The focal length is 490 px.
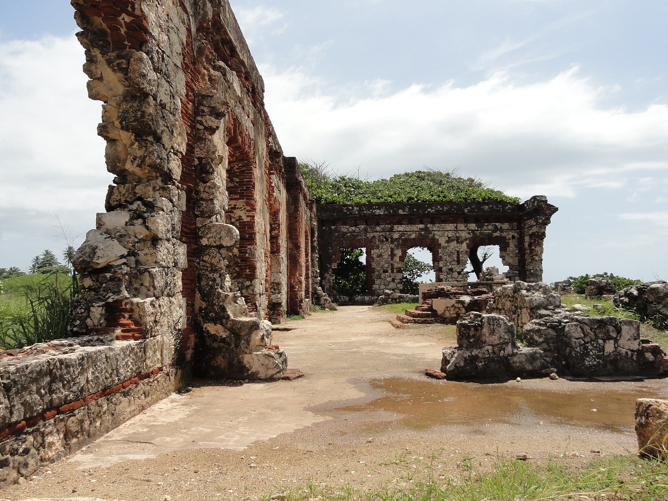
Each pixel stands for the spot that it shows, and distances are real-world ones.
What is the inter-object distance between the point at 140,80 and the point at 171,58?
87cm

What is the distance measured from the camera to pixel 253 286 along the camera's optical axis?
9.12 metres

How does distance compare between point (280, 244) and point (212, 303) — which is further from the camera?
point (280, 244)

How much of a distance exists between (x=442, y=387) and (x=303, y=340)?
4.42 meters

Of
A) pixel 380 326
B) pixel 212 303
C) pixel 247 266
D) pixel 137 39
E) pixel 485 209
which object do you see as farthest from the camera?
pixel 485 209

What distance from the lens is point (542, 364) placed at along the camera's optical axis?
5.72m

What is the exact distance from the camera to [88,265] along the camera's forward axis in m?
4.17

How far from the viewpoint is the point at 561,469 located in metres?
2.70

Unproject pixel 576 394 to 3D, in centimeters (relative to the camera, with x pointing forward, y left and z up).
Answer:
(487, -239, -143)

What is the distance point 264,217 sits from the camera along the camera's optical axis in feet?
35.7

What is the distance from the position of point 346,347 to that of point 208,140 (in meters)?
4.07

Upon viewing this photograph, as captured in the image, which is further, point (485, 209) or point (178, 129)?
point (485, 209)

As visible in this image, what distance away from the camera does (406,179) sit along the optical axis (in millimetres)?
27261

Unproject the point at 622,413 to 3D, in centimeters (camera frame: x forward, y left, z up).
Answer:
(416, -244, -138)

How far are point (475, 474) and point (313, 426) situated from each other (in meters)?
1.39

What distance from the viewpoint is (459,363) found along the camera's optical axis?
5.56 metres

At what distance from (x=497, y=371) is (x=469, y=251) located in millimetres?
18467

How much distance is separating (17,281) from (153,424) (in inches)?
336

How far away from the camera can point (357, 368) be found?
246 inches

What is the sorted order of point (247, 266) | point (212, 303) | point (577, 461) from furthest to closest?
point (247, 266), point (212, 303), point (577, 461)

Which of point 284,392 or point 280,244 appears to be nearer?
point 284,392

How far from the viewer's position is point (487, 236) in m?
22.4

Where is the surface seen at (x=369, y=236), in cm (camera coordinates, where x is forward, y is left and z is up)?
(2221, -163, 61)
